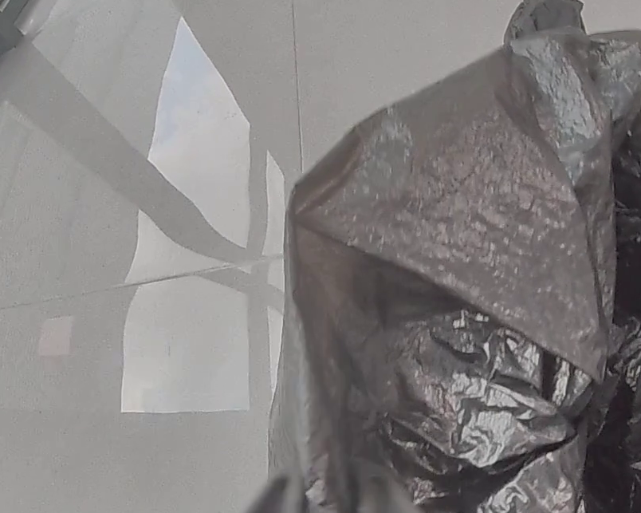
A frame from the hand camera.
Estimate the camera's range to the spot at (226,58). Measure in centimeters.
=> Approximately 56.1 centimeters
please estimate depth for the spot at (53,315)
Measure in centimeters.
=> Approximately 46.1 centimeters
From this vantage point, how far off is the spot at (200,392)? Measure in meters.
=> Approximately 0.371 meters
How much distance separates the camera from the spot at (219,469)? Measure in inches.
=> Approximately 13.3 inches
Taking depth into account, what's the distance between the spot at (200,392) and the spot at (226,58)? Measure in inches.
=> Approximately 18.1 inches
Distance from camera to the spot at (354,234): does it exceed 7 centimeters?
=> Yep
